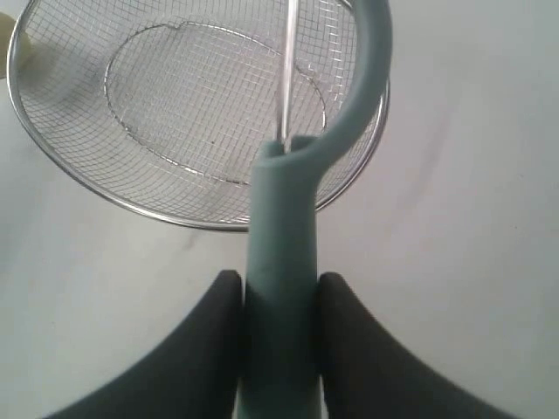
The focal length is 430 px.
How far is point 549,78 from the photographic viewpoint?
0.322 meters

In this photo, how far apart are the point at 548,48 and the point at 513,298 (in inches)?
7.37

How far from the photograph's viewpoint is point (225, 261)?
34.9 cm

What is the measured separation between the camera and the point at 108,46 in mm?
404

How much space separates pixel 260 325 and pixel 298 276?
0.020 meters

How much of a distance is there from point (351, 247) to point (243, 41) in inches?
7.98

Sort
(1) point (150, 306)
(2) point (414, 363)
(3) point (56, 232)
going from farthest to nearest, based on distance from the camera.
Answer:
(3) point (56, 232), (1) point (150, 306), (2) point (414, 363)

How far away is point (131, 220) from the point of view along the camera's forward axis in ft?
1.227

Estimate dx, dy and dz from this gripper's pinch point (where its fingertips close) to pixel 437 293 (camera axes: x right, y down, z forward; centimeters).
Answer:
(11.2, 4.0, 19.1)

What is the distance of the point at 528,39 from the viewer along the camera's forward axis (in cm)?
33.0

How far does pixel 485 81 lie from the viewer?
0.331 m

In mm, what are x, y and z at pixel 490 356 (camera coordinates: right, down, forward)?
(144, 113, 296)

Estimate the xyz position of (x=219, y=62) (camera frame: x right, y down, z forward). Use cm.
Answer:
(-5.3, -11.4, 38.4)

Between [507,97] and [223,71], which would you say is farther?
[223,71]

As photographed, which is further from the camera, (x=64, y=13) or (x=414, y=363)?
(x=64, y=13)

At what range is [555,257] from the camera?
11.77 inches

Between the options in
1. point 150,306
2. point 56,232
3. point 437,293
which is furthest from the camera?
point 56,232

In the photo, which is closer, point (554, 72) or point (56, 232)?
point (554, 72)

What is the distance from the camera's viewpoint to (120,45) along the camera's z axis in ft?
1.325

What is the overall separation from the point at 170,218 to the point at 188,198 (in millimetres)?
66

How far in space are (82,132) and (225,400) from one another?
0.369 meters

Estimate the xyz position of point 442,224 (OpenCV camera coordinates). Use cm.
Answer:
(12.1, 2.5, 31.9)

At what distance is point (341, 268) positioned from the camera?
12.96 inches

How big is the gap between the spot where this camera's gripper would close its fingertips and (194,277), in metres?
0.245

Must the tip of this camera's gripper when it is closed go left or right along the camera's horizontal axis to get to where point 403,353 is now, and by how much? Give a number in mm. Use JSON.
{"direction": "right", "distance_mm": 20}

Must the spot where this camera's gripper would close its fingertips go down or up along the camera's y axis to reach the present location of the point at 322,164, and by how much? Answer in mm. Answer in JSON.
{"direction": "up", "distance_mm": 41}

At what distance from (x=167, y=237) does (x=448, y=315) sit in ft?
0.743
